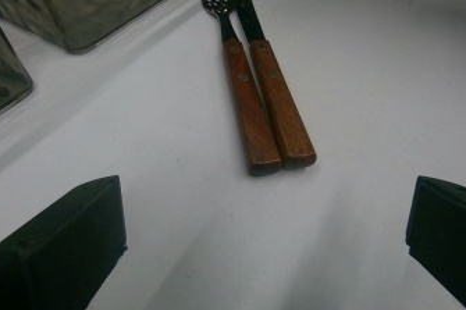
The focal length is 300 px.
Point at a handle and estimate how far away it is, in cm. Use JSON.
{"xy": [260, 152], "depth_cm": 14.2}
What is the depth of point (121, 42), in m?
0.203
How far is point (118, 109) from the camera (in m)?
0.168
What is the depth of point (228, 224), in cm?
13.3
